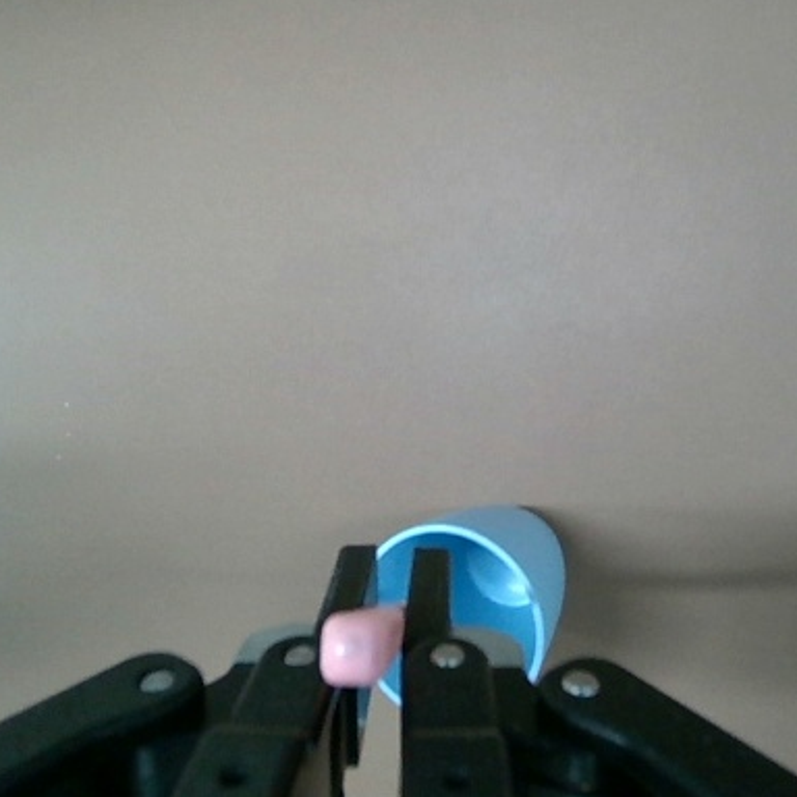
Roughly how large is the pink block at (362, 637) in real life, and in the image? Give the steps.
Physical size ≈ 1.2 cm
Edges: (362, 609), (362, 688)
Apparent size = 688 − 609 = 79 px
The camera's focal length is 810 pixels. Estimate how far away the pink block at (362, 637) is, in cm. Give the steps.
Distance from the camera = focal length × physical size / apparent size = 810 × 1.2 / 79 = 12.3 cm
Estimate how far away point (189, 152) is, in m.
0.483
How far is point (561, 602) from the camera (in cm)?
36.4
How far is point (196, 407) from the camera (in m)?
0.475
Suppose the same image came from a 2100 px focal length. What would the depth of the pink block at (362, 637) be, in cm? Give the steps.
Distance from the camera = focal length × physical size / apparent size = 2100 × 1.2 / 79 = 31.9 cm
